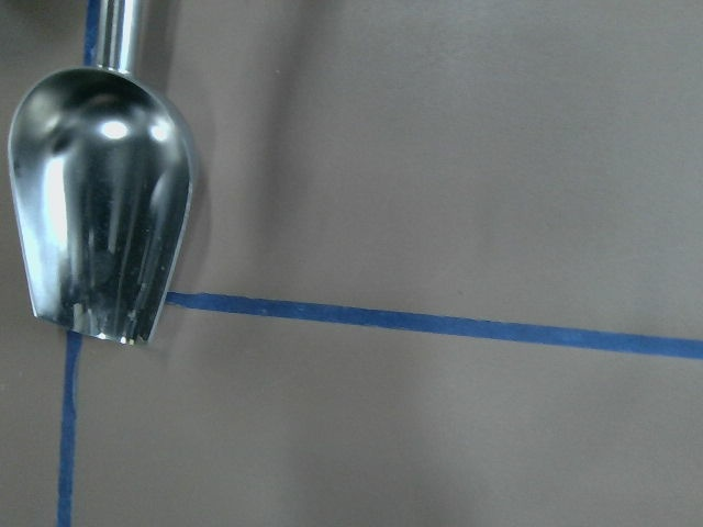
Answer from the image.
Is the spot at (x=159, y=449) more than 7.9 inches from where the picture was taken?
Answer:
Yes.
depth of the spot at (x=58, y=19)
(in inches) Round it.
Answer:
12
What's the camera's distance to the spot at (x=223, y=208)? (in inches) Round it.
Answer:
11
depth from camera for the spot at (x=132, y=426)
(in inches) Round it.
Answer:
12
